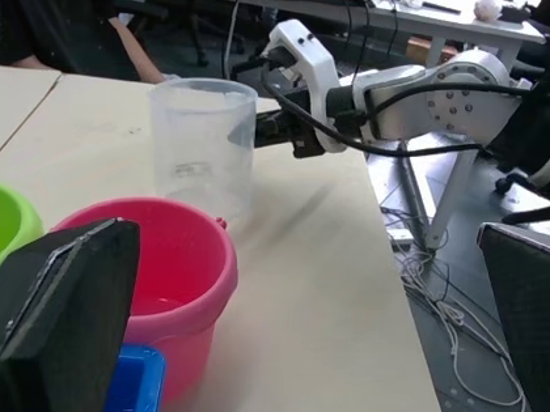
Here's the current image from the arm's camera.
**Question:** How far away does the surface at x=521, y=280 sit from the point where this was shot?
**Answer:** 86 mm.

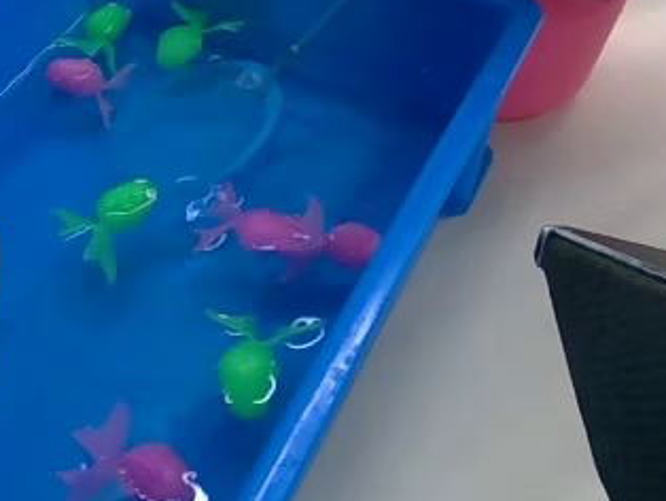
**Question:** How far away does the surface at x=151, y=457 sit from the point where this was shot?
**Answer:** 228 mm.

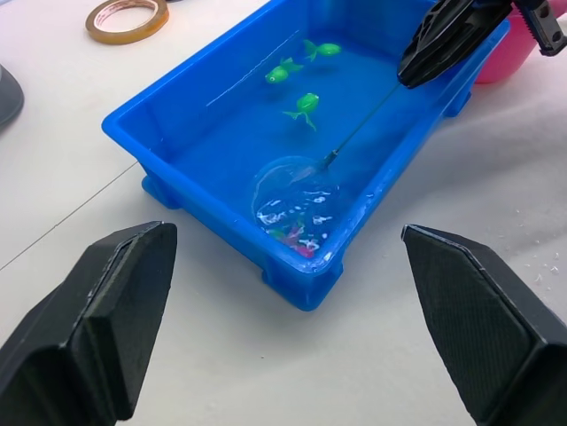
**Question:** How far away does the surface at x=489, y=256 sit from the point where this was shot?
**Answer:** 72 mm.

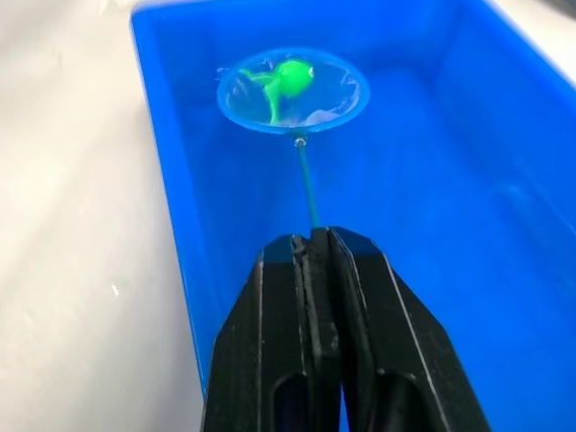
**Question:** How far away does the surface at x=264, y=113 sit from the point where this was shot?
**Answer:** 186 mm.

